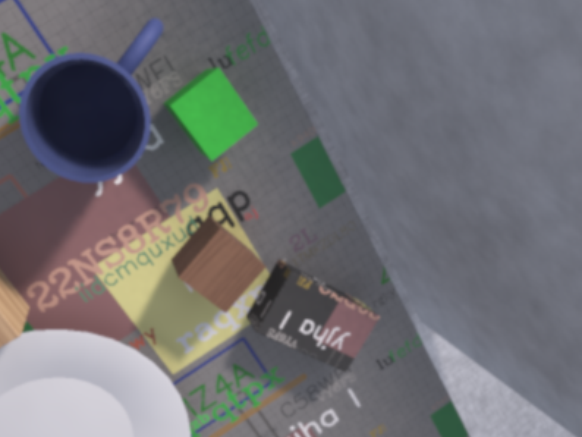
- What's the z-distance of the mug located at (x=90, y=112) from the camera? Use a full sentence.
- Relative to the camera, the mug located at (x=90, y=112) sits at a depth of 385 mm.
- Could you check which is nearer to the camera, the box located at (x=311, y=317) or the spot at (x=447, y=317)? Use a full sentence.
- Between the spot at (x=447, y=317) and the box located at (x=311, y=317), the nearer to the camera turns out to be the box located at (x=311, y=317).
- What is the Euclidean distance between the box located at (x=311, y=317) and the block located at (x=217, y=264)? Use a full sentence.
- Measured point to point, the box located at (x=311, y=317) and the block located at (x=217, y=264) are 90 mm apart.
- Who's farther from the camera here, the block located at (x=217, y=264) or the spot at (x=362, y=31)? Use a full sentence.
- Of the block located at (x=217, y=264) and the spot at (x=362, y=31), the more distant from the viewpoint is the spot at (x=362, y=31).
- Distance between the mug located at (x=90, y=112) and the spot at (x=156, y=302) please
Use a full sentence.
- distance from the mug located at (x=90, y=112) to the spot at (x=156, y=302) is roughly 145 mm
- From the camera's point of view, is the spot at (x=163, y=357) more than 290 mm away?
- Yes
